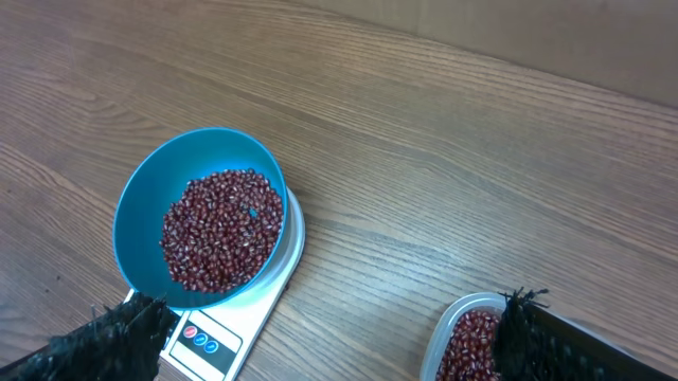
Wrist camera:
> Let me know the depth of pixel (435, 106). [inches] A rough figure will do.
about 16 inches
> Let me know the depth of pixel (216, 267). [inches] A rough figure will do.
about 13 inches
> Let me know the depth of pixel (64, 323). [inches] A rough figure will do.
about 16 inches
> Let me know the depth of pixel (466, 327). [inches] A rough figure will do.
about 12 inches
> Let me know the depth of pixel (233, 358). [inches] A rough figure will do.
about 13 inches
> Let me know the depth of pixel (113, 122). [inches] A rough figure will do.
about 19 inches
